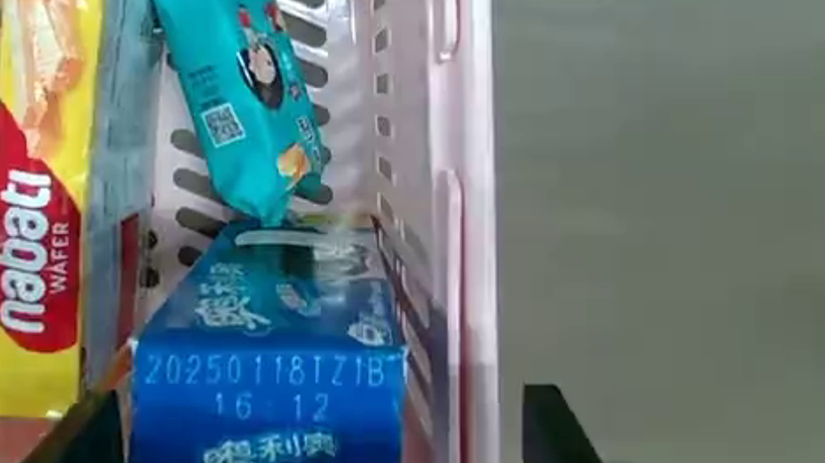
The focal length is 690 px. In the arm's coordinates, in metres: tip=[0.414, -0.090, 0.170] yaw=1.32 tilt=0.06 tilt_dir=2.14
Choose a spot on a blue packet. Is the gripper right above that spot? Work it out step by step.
Blue packet: at (270, 374)
Where the gripper would land: (328, 391)
Gap right in the picture ≈ -0.013 m
Gap up in the picture ≈ 0.009 m
Picture right, in the arm's axes = (cos(yaw), sin(yaw)) = (cos(1.32), sin(1.32)) = (0.248, 0.969)
Picture up, in the arm's axes = (-sin(yaw), cos(yaw)) = (-0.969, 0.248)
Move = gap right × picture right + gap up × picture up = -0.013 × (0.248, 0.969) + 0.009 × (-0.969, 0.248) = (-0.012, -0.010) m
Goal = tip + move = (0.414, -0.090) + (-0.012, -0.010) = (0.402, -0.100) m
Distance to move = √((-0.012)² + (-0.010)²) = 0.016 m
Lined up (within 0.02 m)? 0.016 < 0.02, so yes
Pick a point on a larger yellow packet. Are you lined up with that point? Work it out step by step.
Larger yellow packet: at (78, 48)
Where the gripper would land: (328, 391)
Gap right in the picture ≈ -0.080 m
Gap up in the picture ≈ 0.084 m
Picture right, in the arm's axes = (cos(yaw), sin(yaw)) = (cos(1.32), sin(1.32)) = (0.248, 0.969)
Picture up, in the arm's axes = (-sin(yaw), cos(yaw)) = (-0.969, 0.248)
Move = gap right × picture right + gap up × picture up = -0.080 × (0.248, 0.969) + 0.084 × (-0.969, 0.248) = (-0.101, -0.057) m
Goal = tip + move = (0.414, -0.090) + (-0.101, -0.057) = (0.313, -0.147) m
Distance to move = √((-0.101)² + (-0.057)²) = 0.116 m
Lined up (within 0.02 m)? 0.116 ≥ 0.02, so no
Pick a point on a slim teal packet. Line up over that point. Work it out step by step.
Slim teal packet: at (235, 66)
Where the gripper would land: (328, 391)
Gap right in the picture ≈ -0.037 m
Gap up in the picture ≈ 0.080 m
Picture right, in the arm's axes = (cos(yaw), sin(yaw)) = (cos(1.32), sin(1.32)) = (0.248, 0.969)
Picture up, in the arm's axes = (-sin(yaw), cos(yaw)) = (-0.969, 0.248)
Move = gap right × picture right + gap up × picture up = -0.037 × (0.248, 0.969) + 0.080 × (-0.969, 0.248) = (-0.087, -0.016) m
Goal = tip + move = (0.414, -0.090) + (-0.087, -0.016) = (0.327, -0.106) m
Distance to move = √((-0.087)² + (-0.016)²) = 0.088 m
Lined up before the move (within 0.02 m)? 0.088 ≥ 0.02, so no
